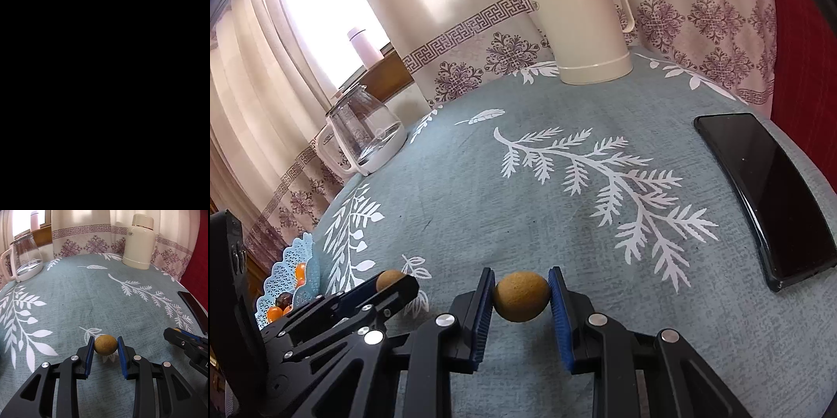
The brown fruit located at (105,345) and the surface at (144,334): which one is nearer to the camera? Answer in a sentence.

For the brown fruit located at (105,345) versus the surface at (144,334), closer to the camera is the brown fruit located at (105,345).

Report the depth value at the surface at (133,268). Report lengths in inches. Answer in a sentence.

The estimated depth of the surface at (133,268) from the camera is 13.4 inches.

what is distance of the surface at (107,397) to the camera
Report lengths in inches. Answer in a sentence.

The camera's distance to the surface at (107,397) comes out to 3.4 inches.

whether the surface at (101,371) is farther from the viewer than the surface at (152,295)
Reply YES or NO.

NO

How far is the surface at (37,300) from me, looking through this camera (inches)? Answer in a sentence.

The distance from the camera to the surface at (37,300) is 7.8 inches.

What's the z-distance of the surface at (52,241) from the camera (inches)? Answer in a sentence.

Looking through the camera, the surface at (52,241) is about 14.1 inches away.

